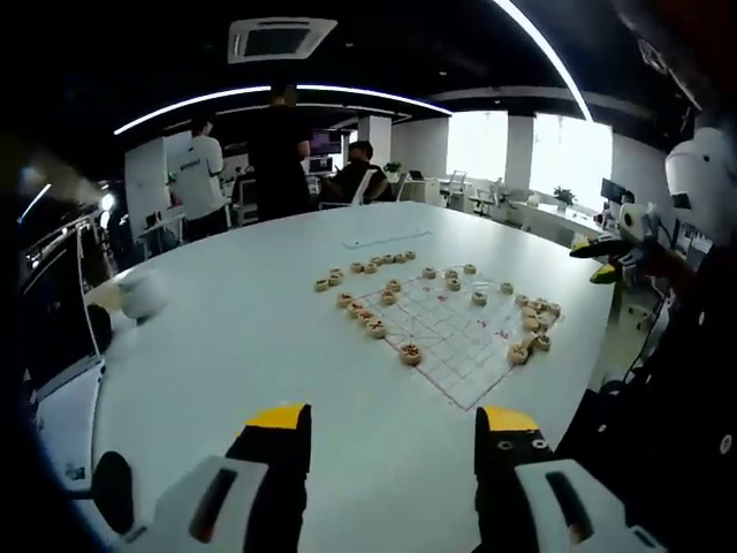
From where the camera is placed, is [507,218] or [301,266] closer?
[301,266]

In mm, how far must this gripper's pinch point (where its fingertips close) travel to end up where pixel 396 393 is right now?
120

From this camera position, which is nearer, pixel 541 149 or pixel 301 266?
pixel 301 266

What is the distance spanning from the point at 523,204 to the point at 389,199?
144.7cm

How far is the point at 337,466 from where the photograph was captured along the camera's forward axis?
6.44 inches

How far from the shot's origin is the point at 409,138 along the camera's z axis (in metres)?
5.383

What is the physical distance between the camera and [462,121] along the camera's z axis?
4.169m

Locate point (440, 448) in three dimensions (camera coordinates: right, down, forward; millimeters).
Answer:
(47, 132, 179)

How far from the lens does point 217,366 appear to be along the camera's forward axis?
0.245m

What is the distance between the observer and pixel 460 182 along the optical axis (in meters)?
4.299

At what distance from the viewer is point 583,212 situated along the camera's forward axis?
3.012 meters

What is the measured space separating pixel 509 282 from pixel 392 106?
5.923m

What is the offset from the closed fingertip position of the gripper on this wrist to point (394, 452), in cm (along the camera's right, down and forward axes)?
(1.0, 8.2, 5.3)

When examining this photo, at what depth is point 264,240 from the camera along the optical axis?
70.2 centimetres

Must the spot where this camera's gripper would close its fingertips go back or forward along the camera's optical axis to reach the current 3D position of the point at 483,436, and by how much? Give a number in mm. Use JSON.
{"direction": "back", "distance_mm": 38}

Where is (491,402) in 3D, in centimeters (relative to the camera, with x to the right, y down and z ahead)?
(10.9, 10.9, 21.8)

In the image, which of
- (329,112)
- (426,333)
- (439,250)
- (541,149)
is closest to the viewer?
(426,333)

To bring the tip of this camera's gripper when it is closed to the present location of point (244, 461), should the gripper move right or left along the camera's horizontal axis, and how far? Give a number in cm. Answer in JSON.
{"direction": "left", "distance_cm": 4.2}

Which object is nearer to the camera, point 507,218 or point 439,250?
point 439,250

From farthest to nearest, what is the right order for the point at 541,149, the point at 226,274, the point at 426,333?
the point at 541,149 → the point at 226,274 → the point at 426,333

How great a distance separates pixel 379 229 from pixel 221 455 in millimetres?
730

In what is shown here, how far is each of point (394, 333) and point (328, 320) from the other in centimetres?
9.6

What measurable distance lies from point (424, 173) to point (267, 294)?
6025 millimetres

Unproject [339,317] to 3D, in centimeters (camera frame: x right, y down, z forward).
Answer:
(-6.8, 2.9, 34.8)

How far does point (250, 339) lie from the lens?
0.297m

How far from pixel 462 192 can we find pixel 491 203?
588 millimetres

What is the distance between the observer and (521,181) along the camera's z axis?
378.0 cm
